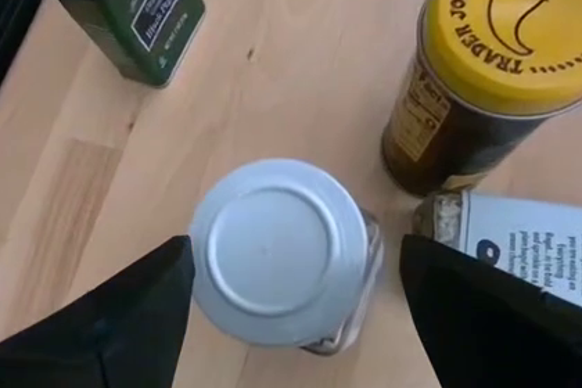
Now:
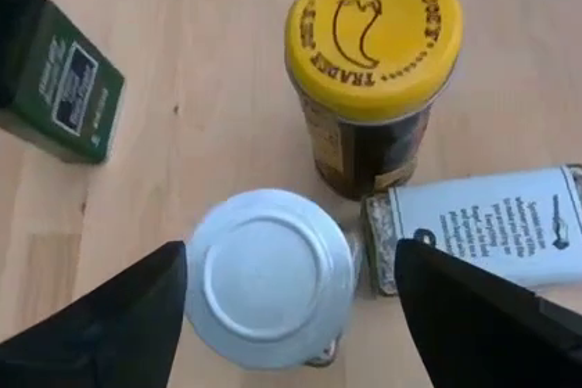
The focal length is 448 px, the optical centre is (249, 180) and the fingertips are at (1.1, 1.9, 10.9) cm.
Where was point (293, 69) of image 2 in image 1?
[427, 36]
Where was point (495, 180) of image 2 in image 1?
[579, 213]
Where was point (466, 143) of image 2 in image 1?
[546, 170]
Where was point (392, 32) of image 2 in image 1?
[556, 24]
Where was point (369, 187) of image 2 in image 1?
[435, 185]
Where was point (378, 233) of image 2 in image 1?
[439, 232]
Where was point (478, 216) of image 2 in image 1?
[550, 244]
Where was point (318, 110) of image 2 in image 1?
[433, 87]
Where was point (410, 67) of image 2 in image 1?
[566, 65]
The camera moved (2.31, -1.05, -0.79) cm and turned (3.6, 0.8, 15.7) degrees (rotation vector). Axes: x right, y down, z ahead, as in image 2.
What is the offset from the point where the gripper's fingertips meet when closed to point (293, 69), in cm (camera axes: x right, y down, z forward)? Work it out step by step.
In image 1: (427, 36)
Lens distortion: small
Corrected for the turn = (427, 36) rotated by (-3.6, -0.8, -15.7) degrees = (376, 26)
Disparity in x = 376 - 293 = 83 px
Pixels from centre = 376 - 249 = 127 px
Depth = (focal length × move right - pixels from centre × move ahead) / disparity = (448 × 2.31 - 127 × (-0.79)) / 83 = (1034.88 - (-100.33)) / 83 = 1135.21 / 83 = 13.7 cm
Right of the camera = (x - centre x) × depth / focal length = (293 - 249) × 13.7 / 448 = 1.3 cm
Down from the camera = (y - centre y) × depth / focal length = (69 - 180) × 13.7 / 448 = -3.4 cm
From the fingertips = (right, down, depth) - fingertips = (1.3, -3.4, 13.7) - (1.1, 1.9, 10.9) = (0.2, -5.3, 2.8) cm
Between the fingers? no
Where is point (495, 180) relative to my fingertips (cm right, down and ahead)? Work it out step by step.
In image 1: (579, 213)
Lens distortion: small
Corrected for the turn = (579, 213) rotated by (-3.6, -0.8, -15.7) degrees = (570, 152)
Disparity in x = 570 - 495 = 75 px
Pixels from centre = 570 - 249 = 321 px
Depth = (focal length × move right - pixels from centre × move ahead) / disparity = (448 × 2.31 - 321 × (-0.79)) / 75 = (1034.88 - (-253.59)) / 75 = 1288.47 / 75 = 17.2 cm
Right of the camera = (x - centre x) × depth / focal length = (495 - 249) × 17.2 / 448 = 9.4 cm
Down from the camera = (y - centre y) × depth / focal length = (180 - 180) × 17.2 / 448 = 0.0 cm
From the fingertips = (right, down, depth) - fingertips = (9.4, 0.0, 17.2) - (1.1, 1.9, 10.9) = (8.3, -1.9, 6.3) cm
Between the fingers? no
